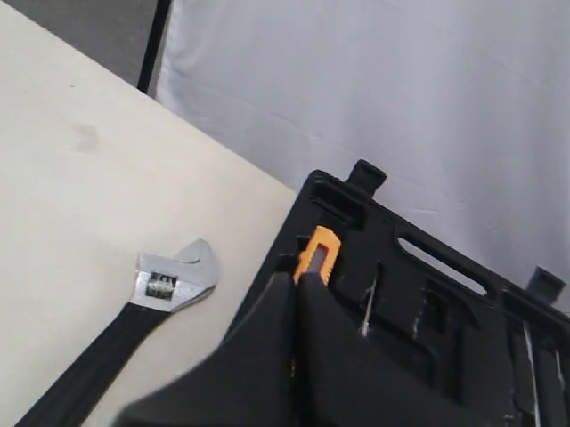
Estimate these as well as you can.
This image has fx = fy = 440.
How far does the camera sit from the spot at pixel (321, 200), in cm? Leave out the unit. 37.3
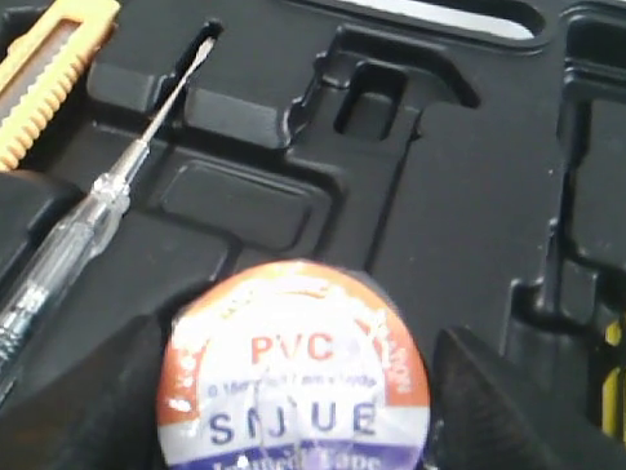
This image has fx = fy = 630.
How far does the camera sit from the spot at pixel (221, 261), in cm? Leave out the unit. 15.8
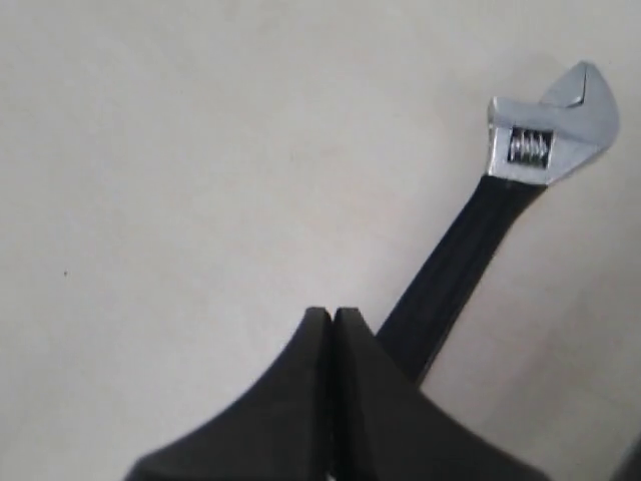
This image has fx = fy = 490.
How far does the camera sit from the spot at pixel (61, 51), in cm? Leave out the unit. 26.7
